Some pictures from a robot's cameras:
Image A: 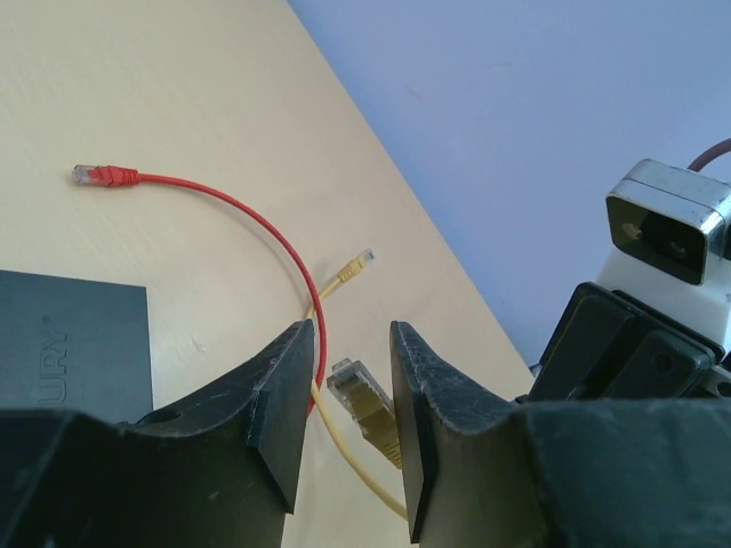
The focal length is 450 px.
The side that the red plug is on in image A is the left.
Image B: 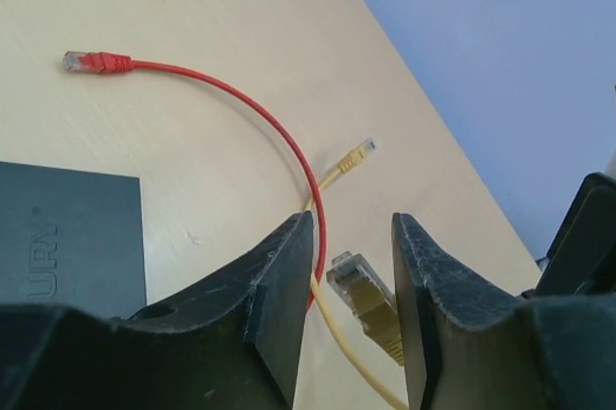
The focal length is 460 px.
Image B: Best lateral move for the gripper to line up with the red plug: left.
